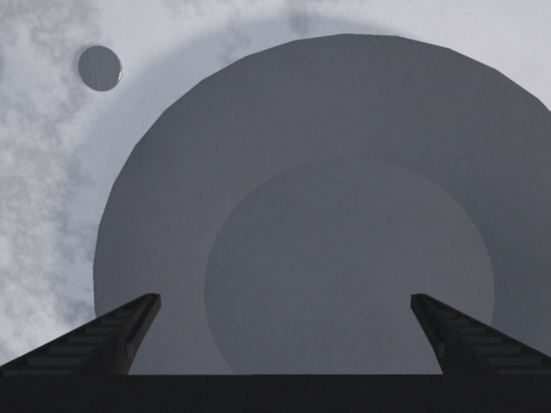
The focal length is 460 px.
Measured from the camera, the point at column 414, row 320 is twenty-four centimetres away.
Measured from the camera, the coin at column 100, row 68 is twenty-three centimetres away.
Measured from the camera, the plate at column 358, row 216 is twenty-three centimetres away.
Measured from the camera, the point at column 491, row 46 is twenty-one centimetres away.
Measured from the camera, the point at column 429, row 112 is twenty-one centimetres away.
